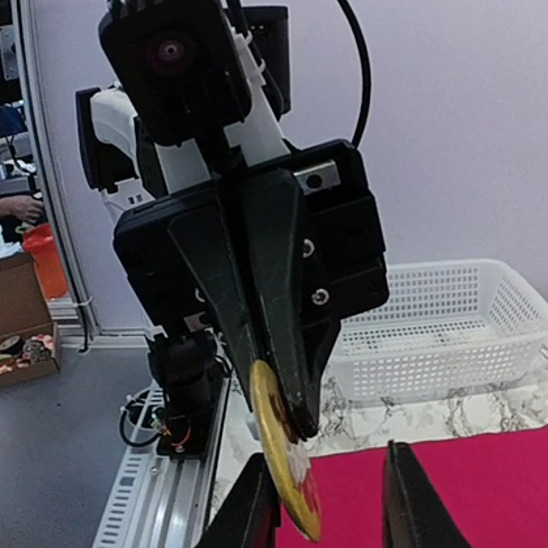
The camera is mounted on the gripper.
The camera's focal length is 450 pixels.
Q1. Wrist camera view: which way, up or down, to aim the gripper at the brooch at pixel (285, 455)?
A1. Up.

